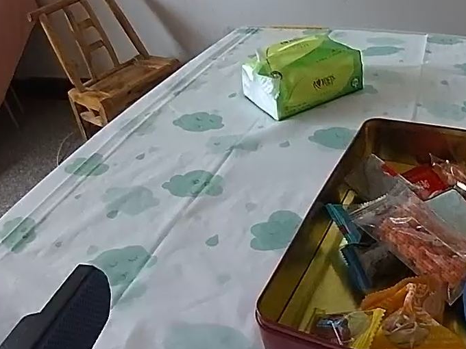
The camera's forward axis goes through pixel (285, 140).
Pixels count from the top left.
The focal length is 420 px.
1. Tell me the x, y and z of the green tissue pack as seen from the camera, in mm, with x forward, y right, z up.
(503, 9, 86)
